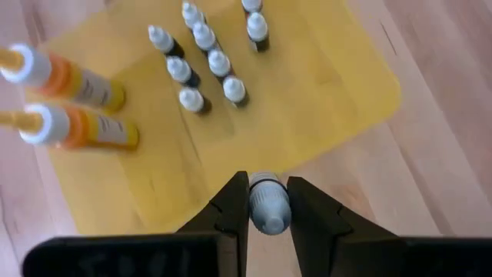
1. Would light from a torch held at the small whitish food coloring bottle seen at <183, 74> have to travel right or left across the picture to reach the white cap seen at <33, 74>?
Left.
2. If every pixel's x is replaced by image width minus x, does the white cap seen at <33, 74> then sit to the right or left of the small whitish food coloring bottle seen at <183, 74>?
Right.
